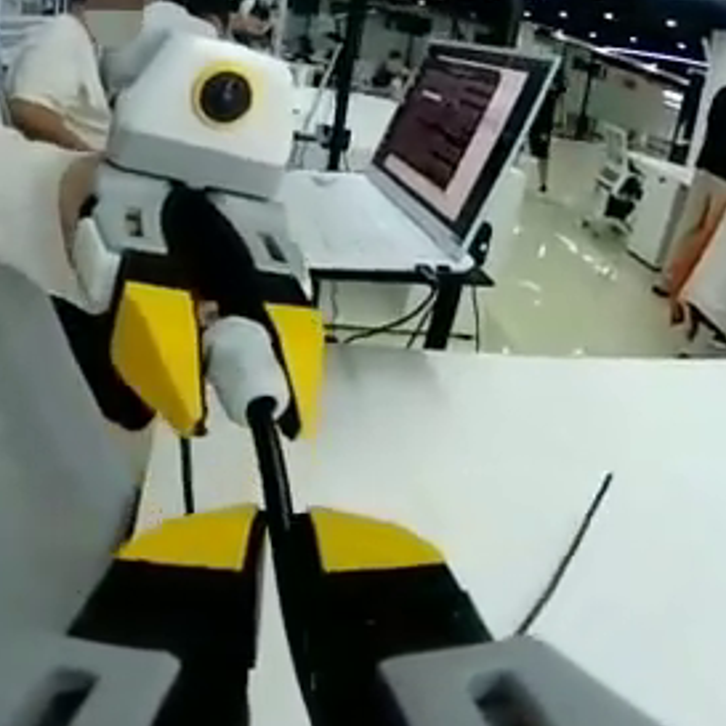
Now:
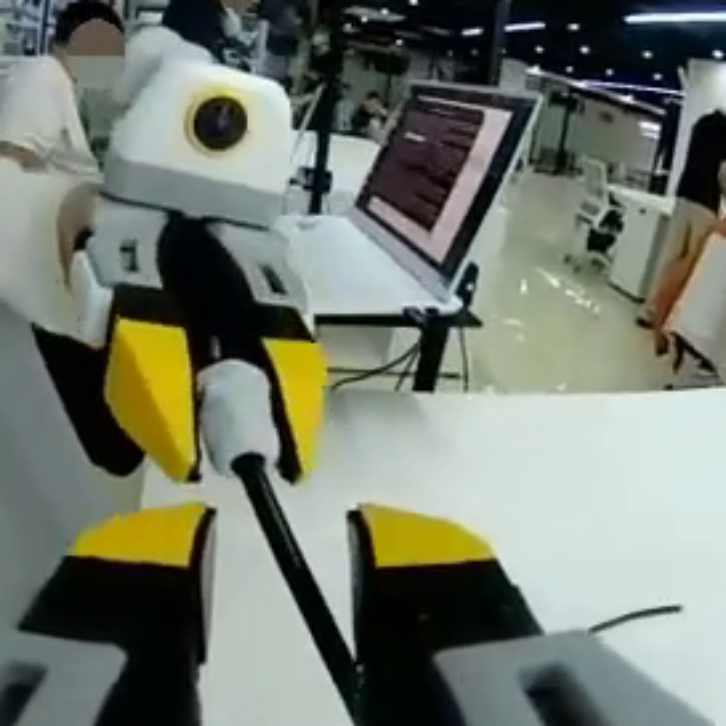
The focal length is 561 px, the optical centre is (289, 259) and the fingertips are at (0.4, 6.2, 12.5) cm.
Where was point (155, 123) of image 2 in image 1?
[161, 96]
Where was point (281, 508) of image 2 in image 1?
[283, 461]
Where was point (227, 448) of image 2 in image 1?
[241, 394]
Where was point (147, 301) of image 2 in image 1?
[153, 266]
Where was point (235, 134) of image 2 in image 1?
[239, 108]
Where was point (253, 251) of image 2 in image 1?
[254, 220]
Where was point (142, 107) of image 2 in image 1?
[148, 81]
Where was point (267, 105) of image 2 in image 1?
[271, 81]
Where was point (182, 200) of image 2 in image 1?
[185, 171]
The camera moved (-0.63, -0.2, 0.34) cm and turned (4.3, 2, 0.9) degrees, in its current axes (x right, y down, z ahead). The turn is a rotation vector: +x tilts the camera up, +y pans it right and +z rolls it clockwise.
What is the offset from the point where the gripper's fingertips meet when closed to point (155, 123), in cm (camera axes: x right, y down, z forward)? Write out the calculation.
In image 1: (161, 96)
Lens distortion: too large to triangulate
Depth ≈ 22.2 cm
Right of the camera ≈ -5.5 cm
Down from the camera ≈ -5.6 cm
Offset = (right, down, depth) - fingertips = (-5.5, -5.6, 22.2) - (0.4, 6.2, 12.5) = (-5.9, -11.8, 9.7) cm
Would closing now pinch that exact spot? no
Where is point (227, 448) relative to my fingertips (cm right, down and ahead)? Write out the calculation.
In image 1: (241, 394)
Lens distortion: small
With the camera's turn undone = (241, 394) rotated by (-4.3, -2, -0.9) degrees = (222, 441)
Parallax in y = 441 - 448 = -7 px, too small to triangulate
Depth ≈ 13.5 cm
Right of the camera ≈ -1.6 cm
Down from the camera ≈ 4.7 cm
Offset = (right, down, depth) - fingertips = (-1.6, 4.7, 13.5) - (0.4, 6.2, 12.5) = (-2.0, -1.5, 1.0) cm
Would closing now pinch that exact spot? maybe
